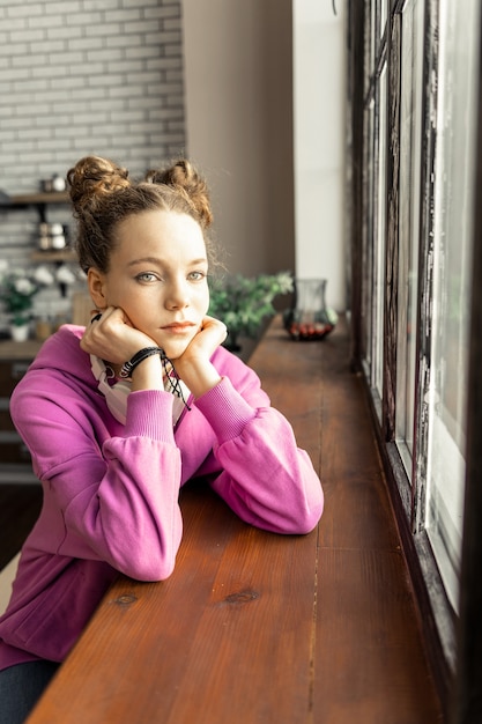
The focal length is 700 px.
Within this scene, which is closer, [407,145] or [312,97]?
[407,145]

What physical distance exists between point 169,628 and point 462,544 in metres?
0.41

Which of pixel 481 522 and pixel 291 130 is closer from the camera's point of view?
pixel 481 522

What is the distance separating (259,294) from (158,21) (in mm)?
2360

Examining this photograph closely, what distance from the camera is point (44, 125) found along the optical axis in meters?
4.71

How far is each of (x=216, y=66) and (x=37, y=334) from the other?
7.00 feet

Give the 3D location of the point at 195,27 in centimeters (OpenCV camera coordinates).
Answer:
(-25, -188, 392)

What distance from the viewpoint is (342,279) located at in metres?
3.59

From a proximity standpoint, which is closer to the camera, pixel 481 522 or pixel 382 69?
pixel 481 522

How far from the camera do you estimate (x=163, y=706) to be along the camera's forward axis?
2.26 ft

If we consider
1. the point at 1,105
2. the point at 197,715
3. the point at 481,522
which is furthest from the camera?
the point at 1,105

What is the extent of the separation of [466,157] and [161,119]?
4.13 m

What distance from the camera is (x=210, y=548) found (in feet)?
3.43

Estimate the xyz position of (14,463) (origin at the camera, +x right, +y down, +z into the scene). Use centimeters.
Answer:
(-141, 63, 436)

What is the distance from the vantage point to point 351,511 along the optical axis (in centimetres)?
118

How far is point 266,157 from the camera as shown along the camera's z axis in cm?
403

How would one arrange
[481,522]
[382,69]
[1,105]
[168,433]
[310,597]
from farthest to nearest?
[1,105], [382,69], [168,433], [310,597], [481,522]

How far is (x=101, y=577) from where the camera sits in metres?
1.12

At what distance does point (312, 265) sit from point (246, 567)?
273 cm

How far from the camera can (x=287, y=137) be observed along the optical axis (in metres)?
3.99

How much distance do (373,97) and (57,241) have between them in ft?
10.5

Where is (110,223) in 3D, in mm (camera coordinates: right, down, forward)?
(-221, -233, 1181)

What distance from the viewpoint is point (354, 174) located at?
7.81 ft
